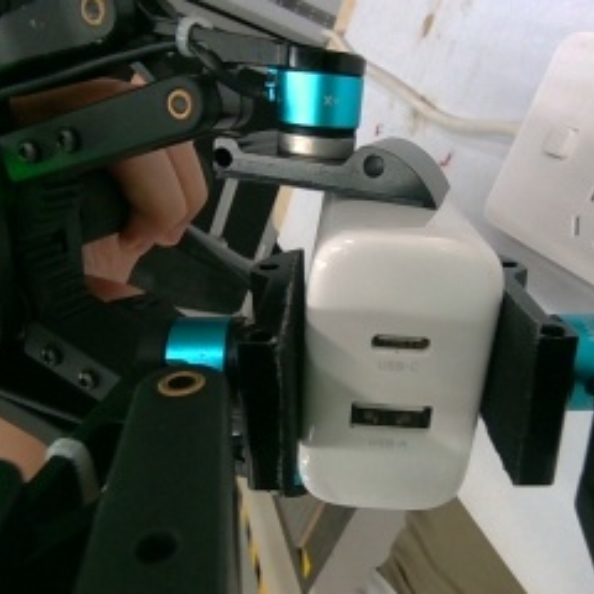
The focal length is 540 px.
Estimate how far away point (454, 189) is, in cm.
31.7
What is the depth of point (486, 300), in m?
0.088
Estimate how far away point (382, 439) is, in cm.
9.6
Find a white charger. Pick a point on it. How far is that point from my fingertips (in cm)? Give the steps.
Where the fingertips would meet: pixel (373, 327), depth: about 11.2 cm
White charger: pixel (407, 280), depth: about 8.6 cm
Forward = object depth - fingertip depth = 8.6 - 11.2 = -2.6 cm
Right of the fingertips: about 0.3 cm
Down from the fingertips: about -0.9 cm
Straight-line distance = sqrt(forward^2 + right^2 + down^2) = sqrt((-2.6)^2 + 0.3^2 + (-0.9)^2) = 2.8 cm
